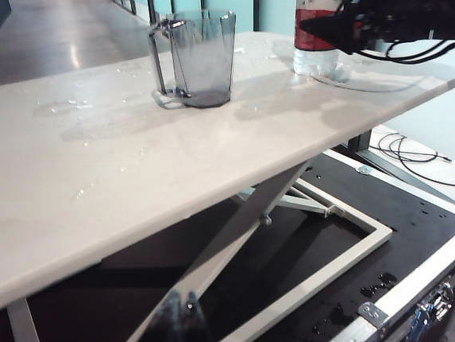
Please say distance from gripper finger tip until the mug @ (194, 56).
Around 35.4 centimeters to the mug @ (194, 56).
